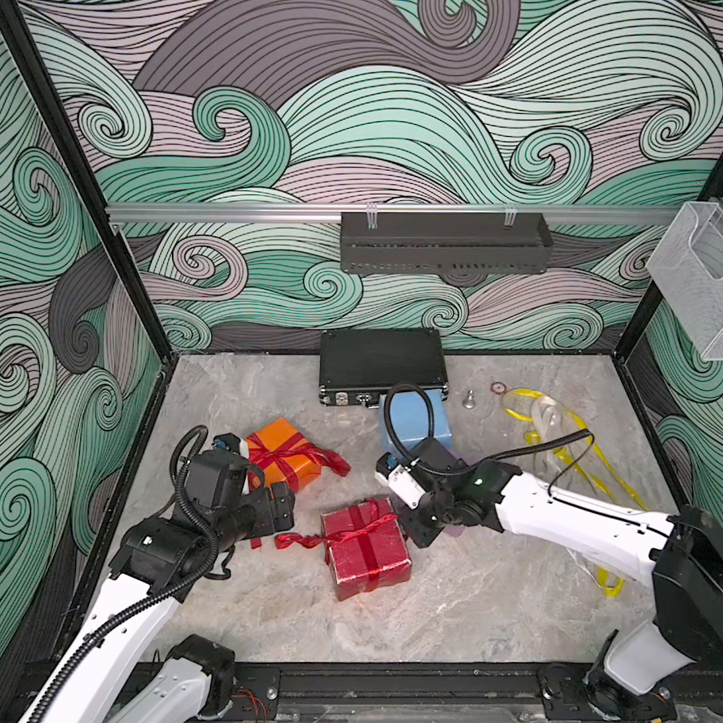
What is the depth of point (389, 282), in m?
1.120
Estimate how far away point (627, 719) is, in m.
0.662
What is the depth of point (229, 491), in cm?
55.8
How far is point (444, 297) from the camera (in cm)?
117.8
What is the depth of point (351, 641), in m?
0.802
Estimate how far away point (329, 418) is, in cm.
110.9
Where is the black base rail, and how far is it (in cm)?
(287, 682), 76.9 cm
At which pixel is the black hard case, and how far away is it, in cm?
(368, 365), 116.1 cm
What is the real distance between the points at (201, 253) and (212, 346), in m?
0.285
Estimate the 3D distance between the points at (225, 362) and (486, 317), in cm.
67.0
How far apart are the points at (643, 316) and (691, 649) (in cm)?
89.3
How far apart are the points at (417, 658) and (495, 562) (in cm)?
22.1
